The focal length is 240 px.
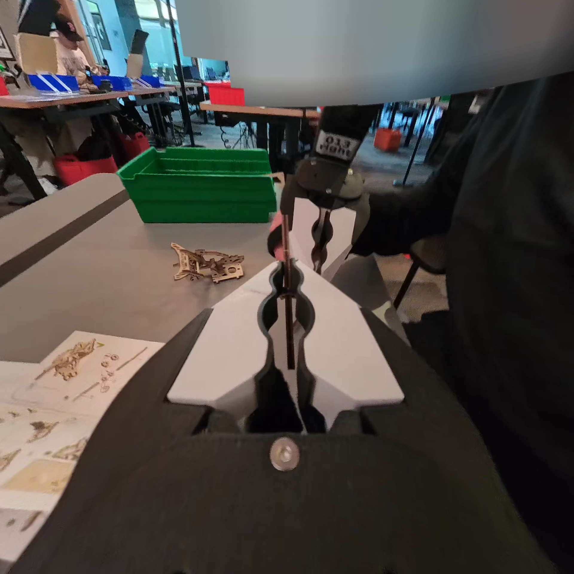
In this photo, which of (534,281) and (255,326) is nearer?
(255,326)

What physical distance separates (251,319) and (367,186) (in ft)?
10.340

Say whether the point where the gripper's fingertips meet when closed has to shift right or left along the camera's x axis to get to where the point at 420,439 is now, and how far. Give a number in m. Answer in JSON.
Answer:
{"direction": "right", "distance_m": 0.030}

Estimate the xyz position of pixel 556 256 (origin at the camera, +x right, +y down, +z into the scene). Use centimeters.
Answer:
(19.9, -2.2, 17.8)

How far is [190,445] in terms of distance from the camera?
5.0 centimetres

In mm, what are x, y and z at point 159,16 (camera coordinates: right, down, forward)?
(-2434, -5173, 4607)

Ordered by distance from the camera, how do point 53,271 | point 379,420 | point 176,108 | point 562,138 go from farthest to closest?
point 176,108 → point 53,271 → point 562,138 → point 379,420

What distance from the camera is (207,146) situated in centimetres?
392.9

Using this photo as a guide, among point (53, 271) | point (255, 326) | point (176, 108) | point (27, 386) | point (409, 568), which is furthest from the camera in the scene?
point (176, 108)

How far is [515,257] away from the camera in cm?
20.3

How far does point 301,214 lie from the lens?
0.741 feet

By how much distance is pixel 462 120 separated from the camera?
2.070m

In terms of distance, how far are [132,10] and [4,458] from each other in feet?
25.291

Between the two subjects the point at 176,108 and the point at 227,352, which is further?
the point at 176,108

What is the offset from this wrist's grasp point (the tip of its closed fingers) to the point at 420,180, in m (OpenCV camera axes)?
(1.671, -1.322, 2.871)

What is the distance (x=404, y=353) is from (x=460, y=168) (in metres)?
0.364

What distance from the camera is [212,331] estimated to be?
0.084 metres

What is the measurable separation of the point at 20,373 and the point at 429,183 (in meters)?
0.568

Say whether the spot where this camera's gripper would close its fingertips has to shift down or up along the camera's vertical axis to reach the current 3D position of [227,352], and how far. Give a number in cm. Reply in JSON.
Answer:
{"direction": "down", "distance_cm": 3.6}

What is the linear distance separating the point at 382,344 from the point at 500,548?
0.154 feet

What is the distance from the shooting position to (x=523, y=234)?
20.0 cm

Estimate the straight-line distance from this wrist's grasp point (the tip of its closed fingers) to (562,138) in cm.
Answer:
23.3

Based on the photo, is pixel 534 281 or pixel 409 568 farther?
pixel 534 281

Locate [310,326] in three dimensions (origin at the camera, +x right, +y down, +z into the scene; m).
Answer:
(0.009, 0.014, 0.088)

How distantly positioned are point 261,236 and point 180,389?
442 millimetres

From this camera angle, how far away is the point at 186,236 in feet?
1.558

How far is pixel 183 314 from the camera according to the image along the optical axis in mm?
326
